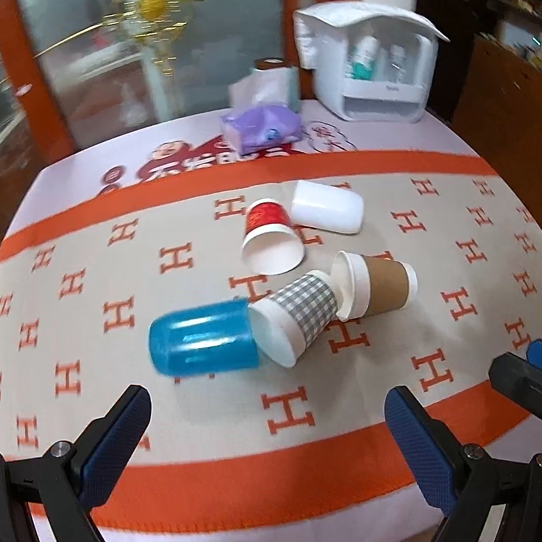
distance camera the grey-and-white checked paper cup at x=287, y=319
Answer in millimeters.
257 mm.
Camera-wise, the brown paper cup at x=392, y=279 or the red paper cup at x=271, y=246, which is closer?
The brown paper cup.
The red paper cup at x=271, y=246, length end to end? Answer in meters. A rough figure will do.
0.09 m.
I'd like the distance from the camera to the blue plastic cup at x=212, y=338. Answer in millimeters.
262 mm.
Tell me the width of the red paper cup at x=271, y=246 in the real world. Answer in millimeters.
63 mm.
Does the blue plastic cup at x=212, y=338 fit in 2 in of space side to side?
Nope.
